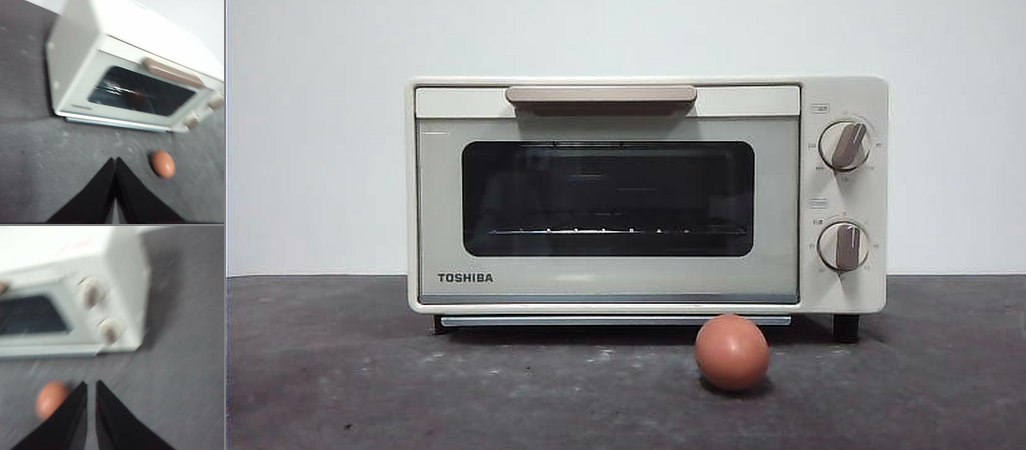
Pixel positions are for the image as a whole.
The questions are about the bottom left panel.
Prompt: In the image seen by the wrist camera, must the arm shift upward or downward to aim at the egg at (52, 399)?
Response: Down

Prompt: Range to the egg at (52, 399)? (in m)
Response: Around 0.378 m

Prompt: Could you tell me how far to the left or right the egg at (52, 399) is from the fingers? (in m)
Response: Left 0.056 m

